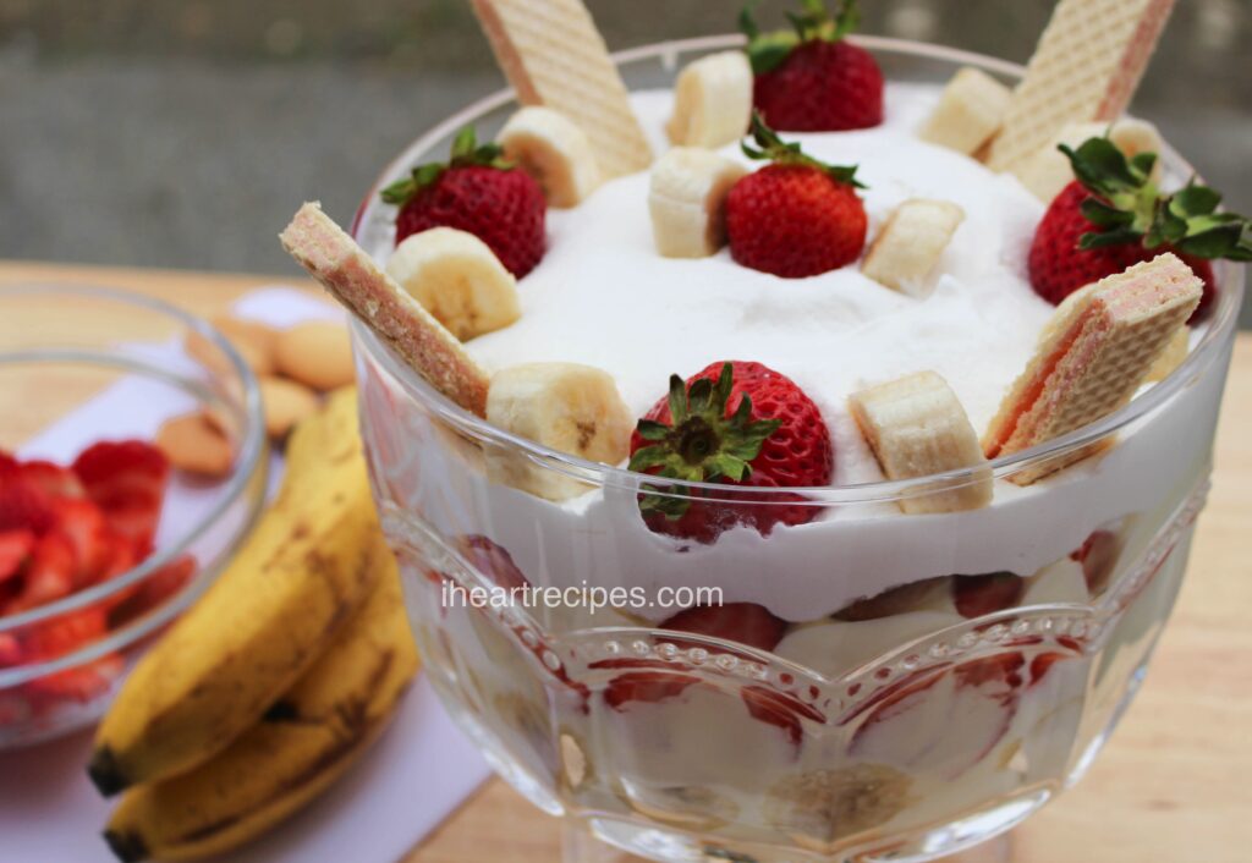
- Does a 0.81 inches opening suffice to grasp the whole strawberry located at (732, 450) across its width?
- no
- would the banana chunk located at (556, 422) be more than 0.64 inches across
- yes
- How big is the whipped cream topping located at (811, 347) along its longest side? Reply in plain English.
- 7.0 inches end to end.
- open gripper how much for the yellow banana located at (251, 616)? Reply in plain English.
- roughly 1.3 inches
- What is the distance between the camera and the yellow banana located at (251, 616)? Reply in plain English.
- Roughly 24.5 inches.
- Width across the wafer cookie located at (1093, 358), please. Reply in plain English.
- About 0.9 inches across.
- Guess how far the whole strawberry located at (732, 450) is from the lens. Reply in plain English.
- 17.8 inches, roughly.
